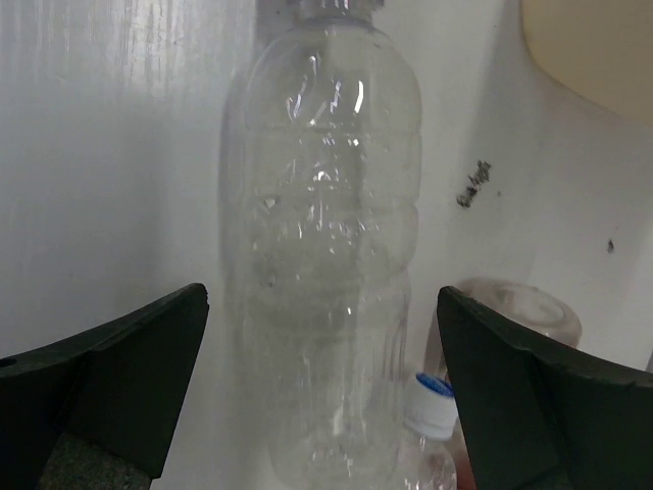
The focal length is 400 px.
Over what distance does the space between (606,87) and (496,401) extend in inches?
7.98

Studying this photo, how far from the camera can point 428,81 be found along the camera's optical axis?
19.5cm

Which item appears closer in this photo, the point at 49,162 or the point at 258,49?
the point at 49,162

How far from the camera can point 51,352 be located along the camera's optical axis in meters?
0.083

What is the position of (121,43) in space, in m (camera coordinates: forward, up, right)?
(0.134, 0.067, -0.073)

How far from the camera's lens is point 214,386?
186mm

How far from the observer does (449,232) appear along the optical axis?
229 mm

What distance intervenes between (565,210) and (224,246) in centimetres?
23.2

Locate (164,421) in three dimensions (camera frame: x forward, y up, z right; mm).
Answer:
(115, -52, -49)

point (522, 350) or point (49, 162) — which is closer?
point (522, 350)

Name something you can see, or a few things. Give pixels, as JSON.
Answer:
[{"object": "bottle", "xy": [324, 276]}]

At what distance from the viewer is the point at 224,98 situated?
154 mm

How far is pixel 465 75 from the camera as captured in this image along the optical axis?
0.671ft

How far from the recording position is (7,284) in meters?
0.138

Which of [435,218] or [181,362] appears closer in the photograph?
[181,362]

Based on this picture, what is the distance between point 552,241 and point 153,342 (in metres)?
0.264

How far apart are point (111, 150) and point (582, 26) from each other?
0.210 meters

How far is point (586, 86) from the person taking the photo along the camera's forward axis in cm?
22.1
